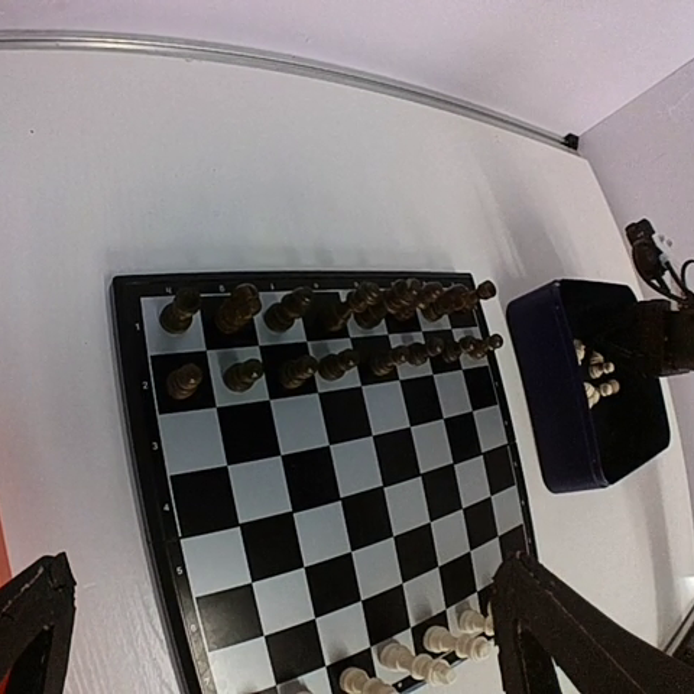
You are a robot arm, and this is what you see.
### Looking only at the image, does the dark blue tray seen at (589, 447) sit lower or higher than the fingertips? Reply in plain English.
In the image, the dark blue tray seen at (589, 447) appears higher than the fingertips.

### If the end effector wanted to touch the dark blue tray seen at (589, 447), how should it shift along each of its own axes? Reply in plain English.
In the end effector's own frame, reaching the dark blue tray seen at (589, 447) takes a move of 24.4 cm to the right, 13.6 cm down and 20.4 cm forward.

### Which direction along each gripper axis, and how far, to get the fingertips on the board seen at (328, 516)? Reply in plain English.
In the gripper's own frame, the offset from the fingertips to the board seen at (328, 516) is 2.5 cm to the right, 11.9 cm down and 13.5 cm forward.

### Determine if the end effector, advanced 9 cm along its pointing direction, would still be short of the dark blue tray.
yep

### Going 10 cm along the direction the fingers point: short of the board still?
yep

